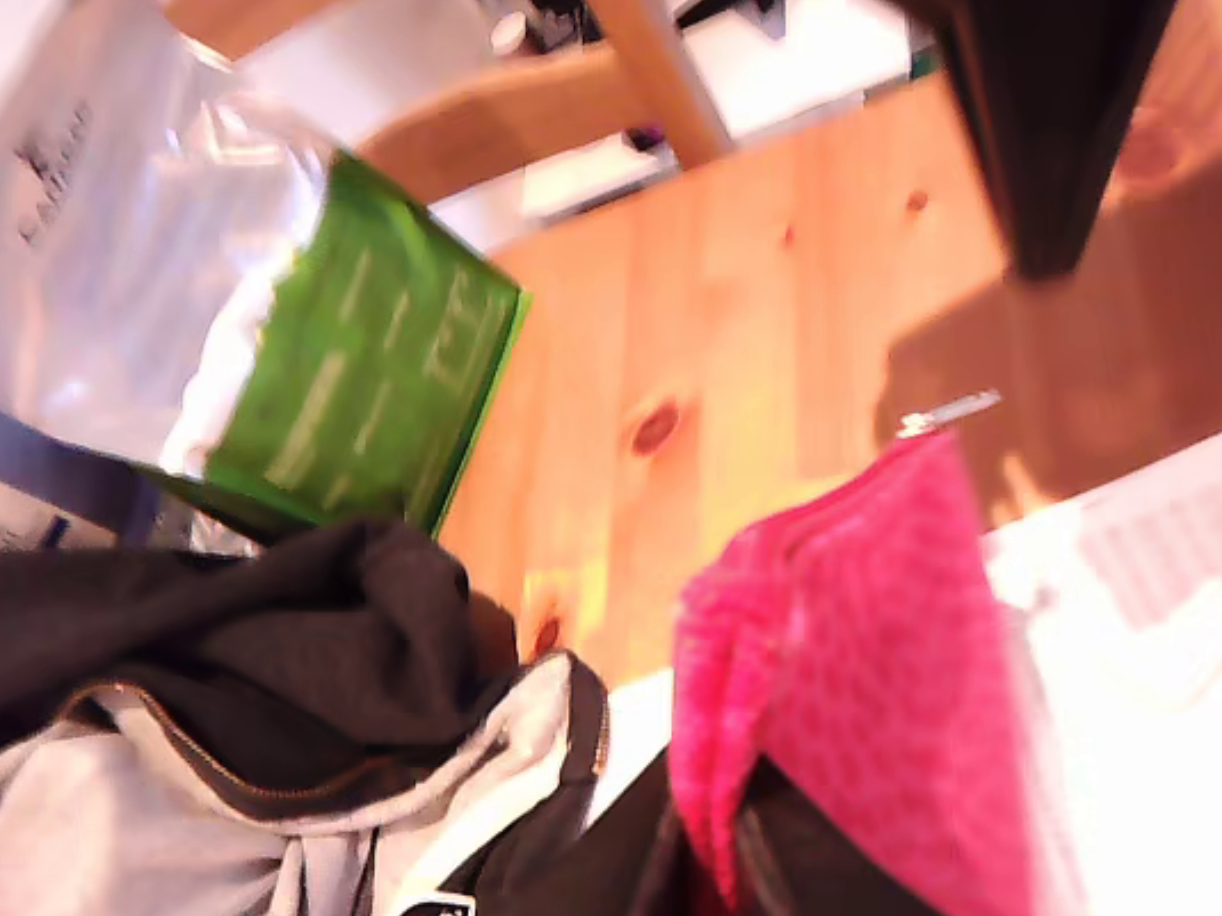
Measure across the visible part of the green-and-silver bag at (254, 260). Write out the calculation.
Real size ≈ 16.9 cm
Edges: (134, 464), (328, 138)
Size in pixels = √((328 - 134)² + (464 - 138)²) = 379 px
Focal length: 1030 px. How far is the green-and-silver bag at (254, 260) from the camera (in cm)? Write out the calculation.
Distance from the camera = focal length × real size / size in pixels = 1030 × 16.9 / 379 = 45.9 cm
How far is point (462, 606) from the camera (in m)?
0.43
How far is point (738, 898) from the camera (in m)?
0.11
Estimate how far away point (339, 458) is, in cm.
47.4
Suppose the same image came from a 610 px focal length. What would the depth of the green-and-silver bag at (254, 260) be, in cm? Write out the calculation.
Distance from the camera = focal length × real size / size in pixels = 610 × 16.9 / 379 = 27.2 cm
